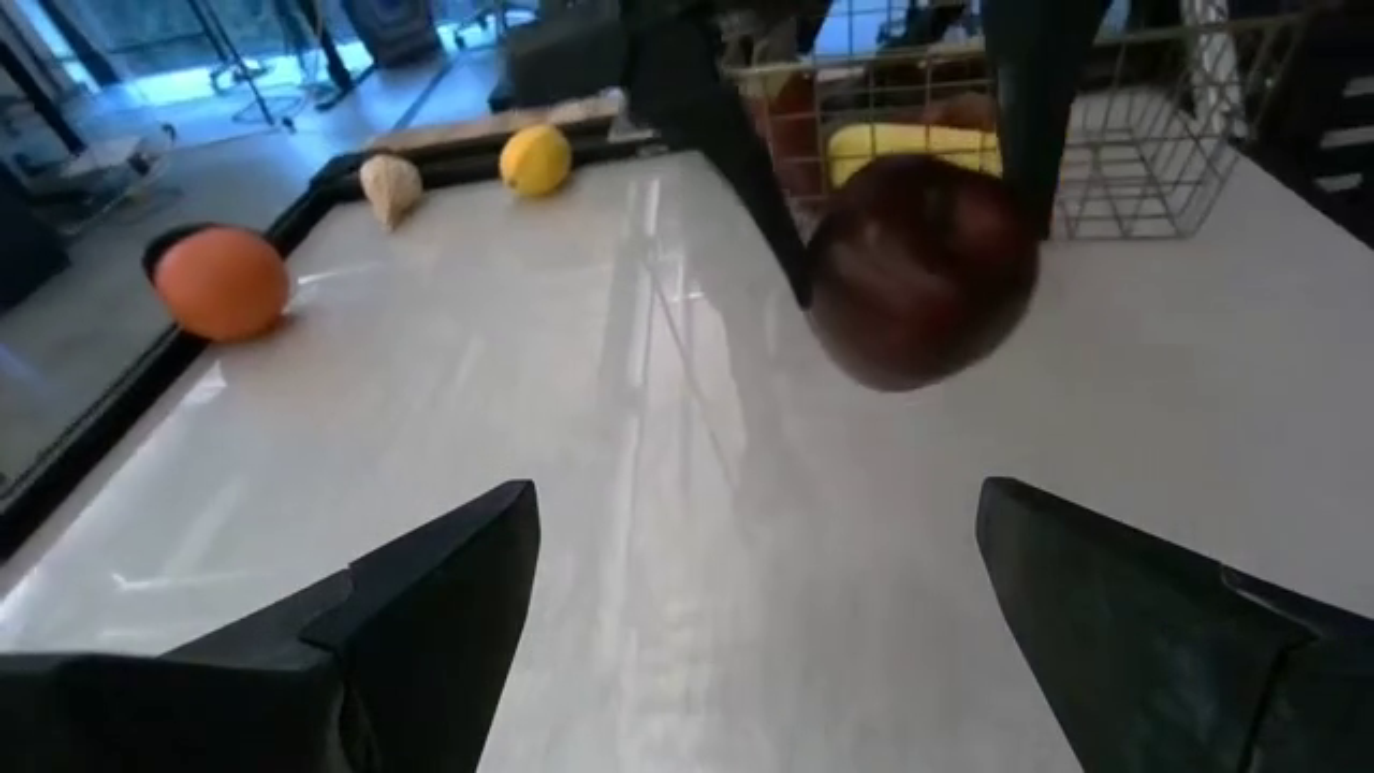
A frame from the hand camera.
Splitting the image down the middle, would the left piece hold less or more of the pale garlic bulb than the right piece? More.
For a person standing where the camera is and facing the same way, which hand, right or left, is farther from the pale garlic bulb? Right.
